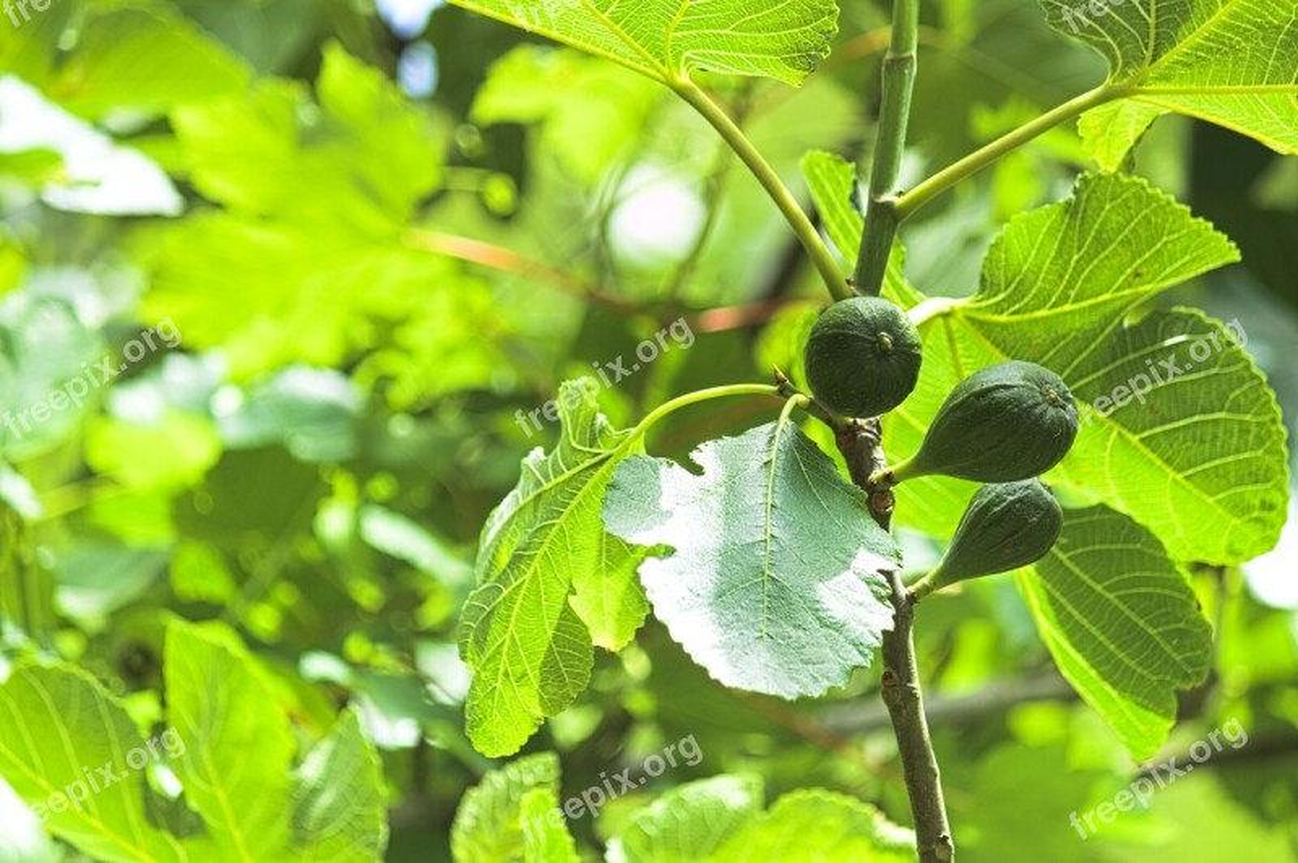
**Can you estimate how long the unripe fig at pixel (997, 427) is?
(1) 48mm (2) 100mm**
(1)

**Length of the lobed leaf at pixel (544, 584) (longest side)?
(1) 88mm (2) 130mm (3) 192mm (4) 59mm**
(1)

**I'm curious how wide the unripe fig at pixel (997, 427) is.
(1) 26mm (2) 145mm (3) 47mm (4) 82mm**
(1)

